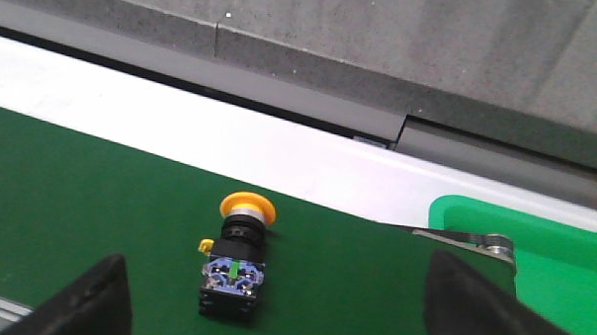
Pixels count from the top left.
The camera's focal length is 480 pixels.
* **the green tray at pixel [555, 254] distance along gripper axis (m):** 0.269
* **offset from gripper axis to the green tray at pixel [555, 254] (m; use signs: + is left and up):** [-0.241, -0.159]
